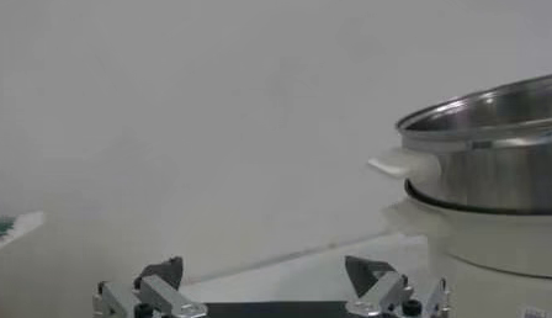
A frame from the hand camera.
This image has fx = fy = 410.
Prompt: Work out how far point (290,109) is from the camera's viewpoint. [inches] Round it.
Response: about 27 in

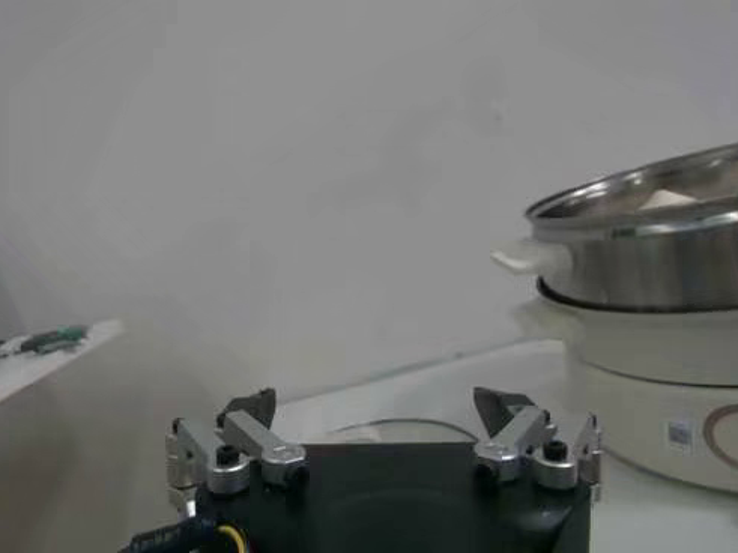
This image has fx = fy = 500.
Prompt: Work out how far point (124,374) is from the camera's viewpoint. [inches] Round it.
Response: about 30 in

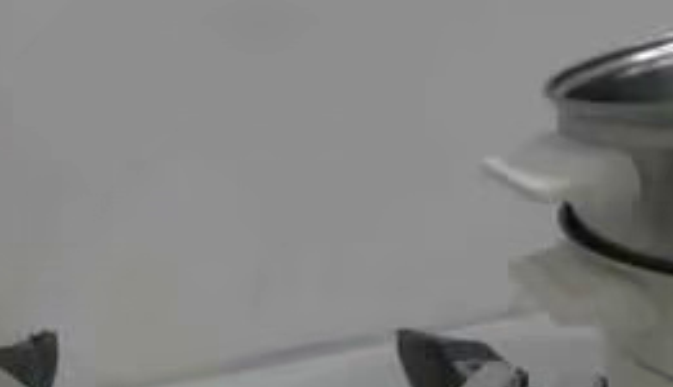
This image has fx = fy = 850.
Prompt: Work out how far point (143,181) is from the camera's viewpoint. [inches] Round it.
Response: about 27 in

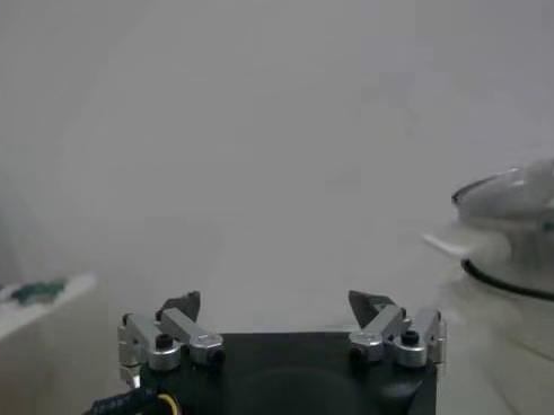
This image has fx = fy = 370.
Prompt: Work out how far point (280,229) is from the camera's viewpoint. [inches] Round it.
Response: about 26 in

